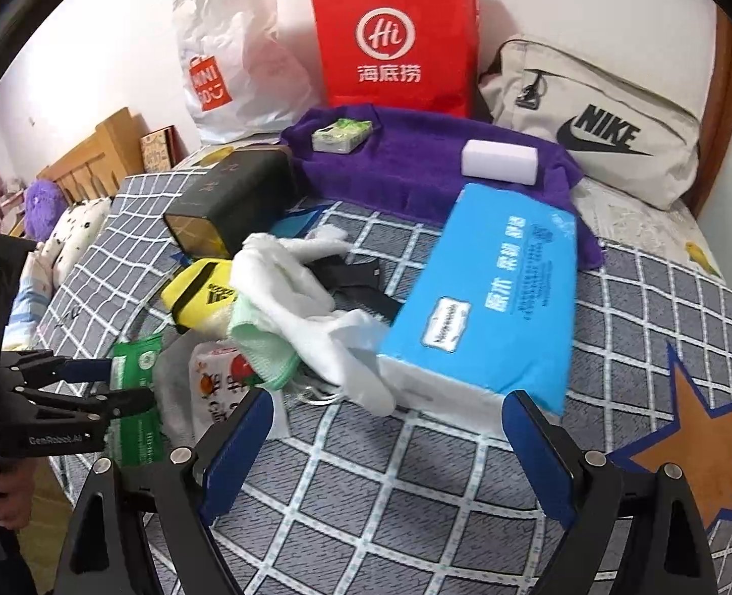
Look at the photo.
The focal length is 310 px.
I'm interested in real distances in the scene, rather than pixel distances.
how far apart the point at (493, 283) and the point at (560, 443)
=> About 91 mm
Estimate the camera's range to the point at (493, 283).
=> About 144 mm
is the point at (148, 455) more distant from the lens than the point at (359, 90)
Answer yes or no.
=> No
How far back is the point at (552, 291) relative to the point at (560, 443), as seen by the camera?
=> About 70 mm
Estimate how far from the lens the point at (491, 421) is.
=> About 132 mm
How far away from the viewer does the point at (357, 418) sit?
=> About 165 mm
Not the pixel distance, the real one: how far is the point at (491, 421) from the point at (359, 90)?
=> About 477 mm
